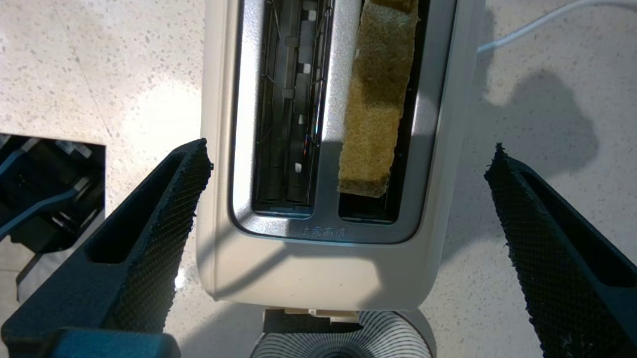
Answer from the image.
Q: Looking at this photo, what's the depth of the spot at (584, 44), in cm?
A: around 35.2 centimeters
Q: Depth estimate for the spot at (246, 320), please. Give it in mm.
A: around 359 millimeters
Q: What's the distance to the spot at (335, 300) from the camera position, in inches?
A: around 7.1 inches
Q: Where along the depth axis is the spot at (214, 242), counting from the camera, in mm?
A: around 173 millimeters
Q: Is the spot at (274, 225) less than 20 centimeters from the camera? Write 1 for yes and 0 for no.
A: 1
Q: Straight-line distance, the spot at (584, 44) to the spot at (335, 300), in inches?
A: around 13.4 inches
